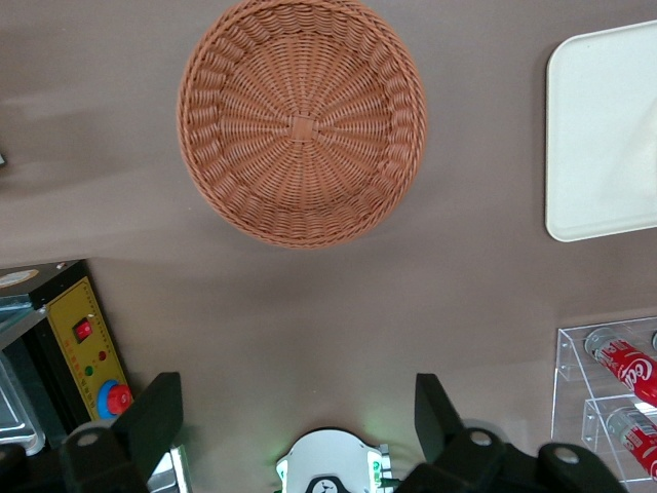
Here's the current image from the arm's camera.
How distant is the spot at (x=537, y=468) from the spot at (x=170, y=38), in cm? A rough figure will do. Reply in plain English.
The vector from the spot at (x=170, y=38) to the spot at (x=537, y=468) has a length of 55 cm.
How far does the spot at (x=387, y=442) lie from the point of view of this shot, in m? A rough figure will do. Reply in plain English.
The spot at (x=387, y=442) has a depth from the camera of 0.70 m.
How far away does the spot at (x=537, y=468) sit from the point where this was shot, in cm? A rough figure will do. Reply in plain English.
The distance between the lens and the spot at (x=537, y=468) is 10 cm.
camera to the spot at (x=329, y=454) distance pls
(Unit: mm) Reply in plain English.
In camera coordinates, the spot at (x=329, y=454) has a depth of 639 mm.
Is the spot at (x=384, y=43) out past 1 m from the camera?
no
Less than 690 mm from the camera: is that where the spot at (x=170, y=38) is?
yes
